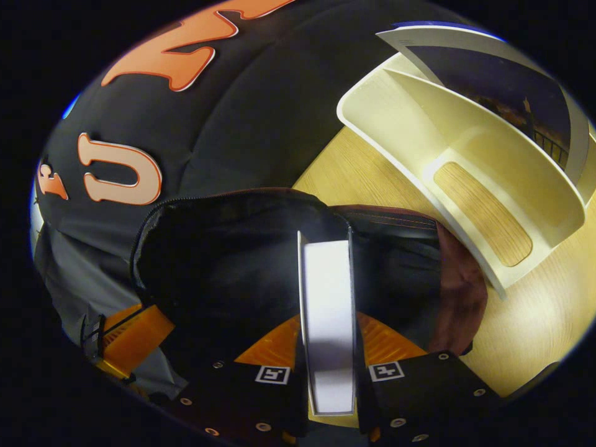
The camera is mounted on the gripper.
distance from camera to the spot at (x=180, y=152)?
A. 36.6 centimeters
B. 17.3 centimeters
A. 36.6 centimeters
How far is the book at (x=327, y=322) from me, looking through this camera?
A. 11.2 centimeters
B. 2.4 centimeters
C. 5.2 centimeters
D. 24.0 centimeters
A. 11.2 centimeters
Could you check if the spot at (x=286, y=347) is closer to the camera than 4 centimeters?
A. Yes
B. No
B. No
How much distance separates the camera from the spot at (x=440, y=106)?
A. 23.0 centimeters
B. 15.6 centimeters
B. 15.6 centimeters
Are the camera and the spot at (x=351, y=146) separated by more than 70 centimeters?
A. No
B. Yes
A. No
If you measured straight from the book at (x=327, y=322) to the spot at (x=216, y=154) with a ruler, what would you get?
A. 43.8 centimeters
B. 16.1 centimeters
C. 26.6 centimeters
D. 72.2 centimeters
A. 43.8 centimeters
